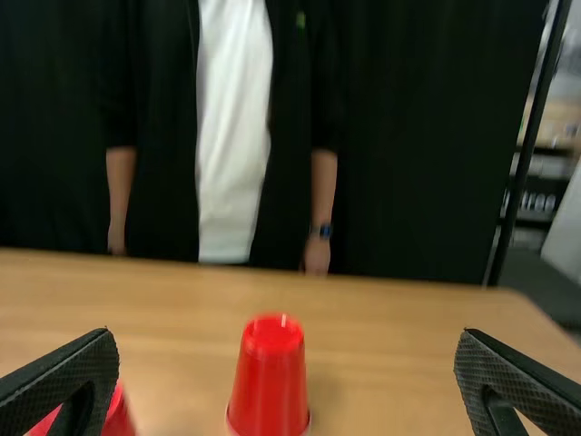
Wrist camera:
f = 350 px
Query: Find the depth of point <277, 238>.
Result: Approximately 75.5 cm.
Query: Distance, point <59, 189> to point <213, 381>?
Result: Best guess: 60.9 cm.
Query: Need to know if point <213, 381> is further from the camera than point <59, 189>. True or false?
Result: false
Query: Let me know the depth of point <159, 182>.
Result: Point <159, 182> sits about 72.0 cm away.
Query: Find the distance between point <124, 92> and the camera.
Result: Point <124, 92> sits about 71.0 cm away.
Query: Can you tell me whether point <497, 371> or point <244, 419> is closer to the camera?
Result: Point <497, 371> is nearer the lens.
